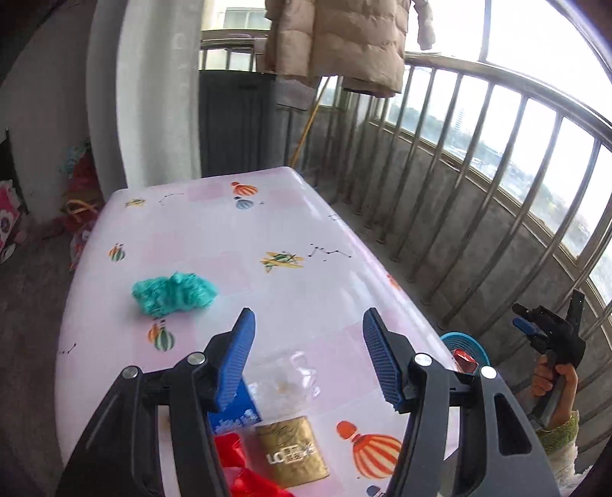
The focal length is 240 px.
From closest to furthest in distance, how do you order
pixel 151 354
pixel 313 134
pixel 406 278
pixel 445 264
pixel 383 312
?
1. pixel 151 354
2. pixel 383 312
3. pixel 445 264
4. pixel 406 278
5. pixel 313 134

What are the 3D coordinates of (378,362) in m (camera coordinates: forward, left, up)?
(0.091, -0.031, -0.045)

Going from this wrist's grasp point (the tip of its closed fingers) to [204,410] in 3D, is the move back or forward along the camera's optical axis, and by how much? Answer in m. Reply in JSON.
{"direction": "back", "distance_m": 0.073}

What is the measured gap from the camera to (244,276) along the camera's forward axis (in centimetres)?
34.5

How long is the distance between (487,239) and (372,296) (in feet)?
2.325

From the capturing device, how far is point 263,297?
12.70 inches

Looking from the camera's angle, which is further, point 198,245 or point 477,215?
point 477,215

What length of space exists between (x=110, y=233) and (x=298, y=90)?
123.5 centimetres

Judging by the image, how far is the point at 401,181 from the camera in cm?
105.6

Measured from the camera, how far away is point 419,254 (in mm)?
1000

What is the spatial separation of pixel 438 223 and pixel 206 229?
0.895m

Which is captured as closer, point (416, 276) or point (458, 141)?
point (458, 141)

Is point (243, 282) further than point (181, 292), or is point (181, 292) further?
point (243, 282)

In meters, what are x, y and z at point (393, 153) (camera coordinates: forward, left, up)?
(1.085, -0.453, 0.534)

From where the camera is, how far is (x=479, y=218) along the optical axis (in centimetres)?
71.8

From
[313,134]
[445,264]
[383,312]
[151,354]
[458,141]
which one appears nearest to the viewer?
[151,354]

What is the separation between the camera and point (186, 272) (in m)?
0.331

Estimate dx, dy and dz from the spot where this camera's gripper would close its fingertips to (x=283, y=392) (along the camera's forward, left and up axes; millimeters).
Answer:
(98, 24, -113)

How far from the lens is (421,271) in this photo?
1.058m

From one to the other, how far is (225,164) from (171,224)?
2.114ft

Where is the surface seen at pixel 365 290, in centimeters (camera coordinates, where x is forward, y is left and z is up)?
(35.9, -9.2, -5.1)

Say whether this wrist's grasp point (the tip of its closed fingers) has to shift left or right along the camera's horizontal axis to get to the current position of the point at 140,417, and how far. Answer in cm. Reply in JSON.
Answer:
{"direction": "left", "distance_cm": 5.2}

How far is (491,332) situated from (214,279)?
0.990 m

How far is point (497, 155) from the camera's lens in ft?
1.842

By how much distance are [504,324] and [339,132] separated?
154.3 centimetres

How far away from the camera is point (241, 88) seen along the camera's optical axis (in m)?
0.735

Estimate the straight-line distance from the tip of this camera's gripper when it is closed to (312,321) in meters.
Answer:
0.182
